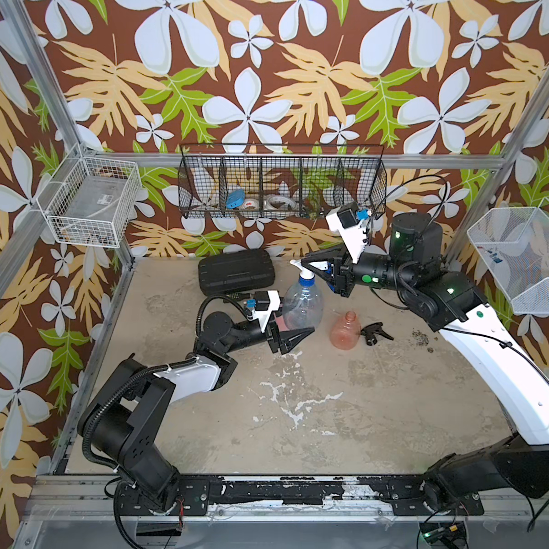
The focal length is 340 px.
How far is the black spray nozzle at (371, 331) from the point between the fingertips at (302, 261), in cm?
50.5
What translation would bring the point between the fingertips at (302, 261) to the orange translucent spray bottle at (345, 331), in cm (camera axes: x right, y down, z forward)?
16.6, 17.9, 39.4
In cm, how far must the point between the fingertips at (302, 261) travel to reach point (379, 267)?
14.5
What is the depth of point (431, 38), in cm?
74.4
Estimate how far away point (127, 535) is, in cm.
69.5
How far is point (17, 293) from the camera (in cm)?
72.4
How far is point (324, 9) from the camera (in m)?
0.701
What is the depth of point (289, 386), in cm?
92.7
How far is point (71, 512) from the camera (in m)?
0.741
